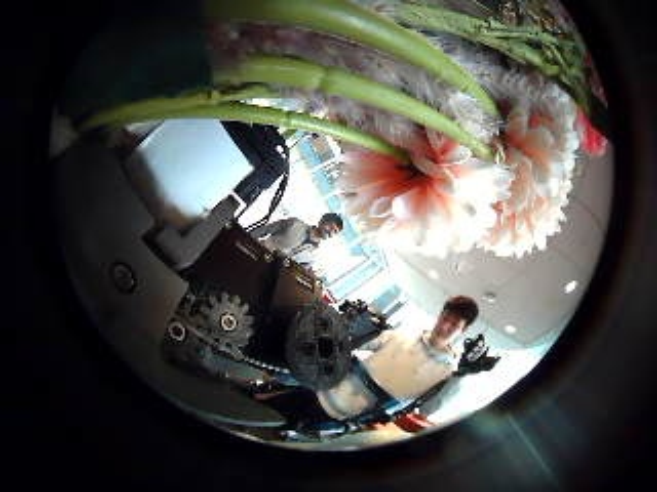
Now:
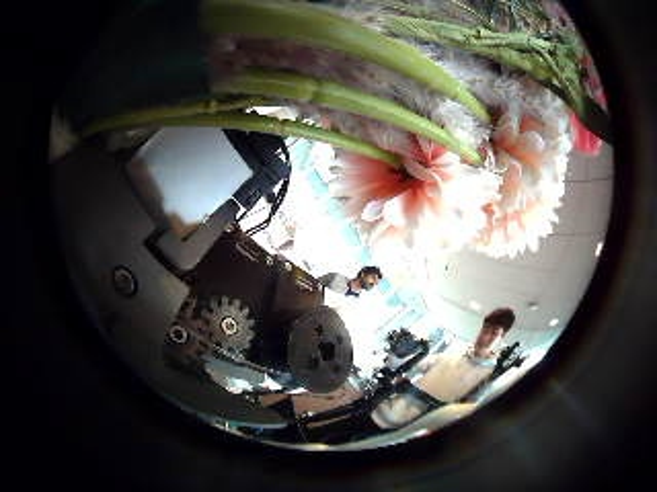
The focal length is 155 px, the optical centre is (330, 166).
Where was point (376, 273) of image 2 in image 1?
[338, 224]
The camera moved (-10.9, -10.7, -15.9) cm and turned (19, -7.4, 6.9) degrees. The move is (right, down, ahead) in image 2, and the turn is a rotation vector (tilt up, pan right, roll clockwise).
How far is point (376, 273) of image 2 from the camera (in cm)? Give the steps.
Same point in image 1: (338, 224)
Lens distortion: too large to triangulate
Depth ≈ 115.4 cm
